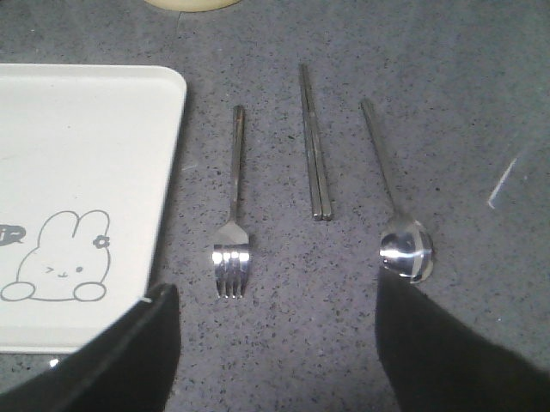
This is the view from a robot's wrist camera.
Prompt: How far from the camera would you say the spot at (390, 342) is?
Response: 10.6 cm.

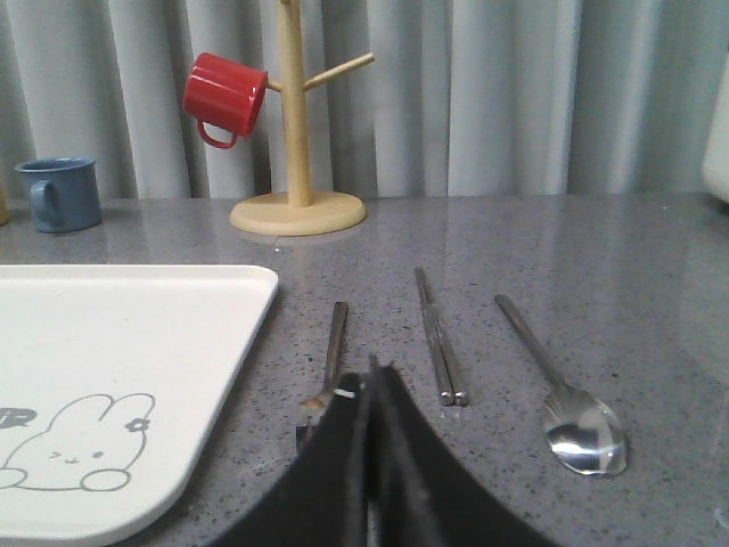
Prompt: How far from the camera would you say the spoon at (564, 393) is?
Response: 29.0 cm.

